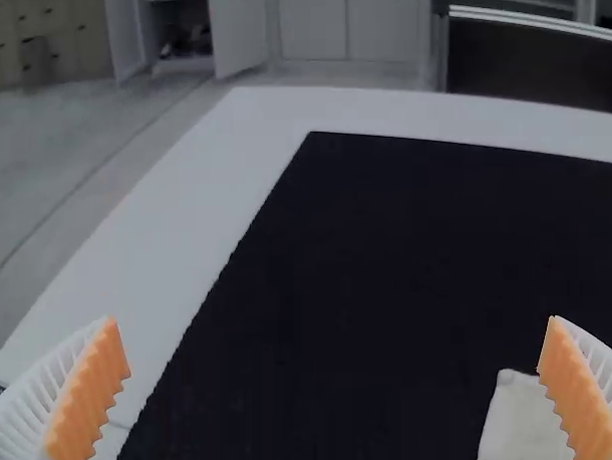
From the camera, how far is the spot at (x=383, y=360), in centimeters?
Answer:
It's about 42.9 centimeters away.
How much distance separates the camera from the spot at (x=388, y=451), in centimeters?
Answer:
35.3 centimeters.
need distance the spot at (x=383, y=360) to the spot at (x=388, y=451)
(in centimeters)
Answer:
I'd say 9.1 centimeters.
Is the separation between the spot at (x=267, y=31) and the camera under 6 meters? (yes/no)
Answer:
Yes.
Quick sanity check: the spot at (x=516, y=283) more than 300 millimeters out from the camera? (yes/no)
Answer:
Yes.
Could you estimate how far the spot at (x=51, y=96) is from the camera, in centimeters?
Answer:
Roughly 406.3 centimeters from the viewpoint.
